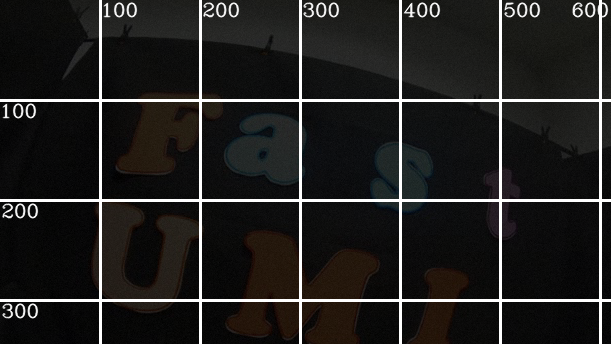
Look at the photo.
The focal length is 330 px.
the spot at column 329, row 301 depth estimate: 780 millimetres
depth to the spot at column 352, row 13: 2155 millimetres
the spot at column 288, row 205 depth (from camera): 865 millimetres
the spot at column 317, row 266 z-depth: 820 millimetres
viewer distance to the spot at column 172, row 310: 737 millimetres
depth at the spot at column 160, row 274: 767 millimetres
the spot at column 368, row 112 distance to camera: 993 millimetres
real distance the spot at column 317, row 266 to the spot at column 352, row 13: 2126 millimetres
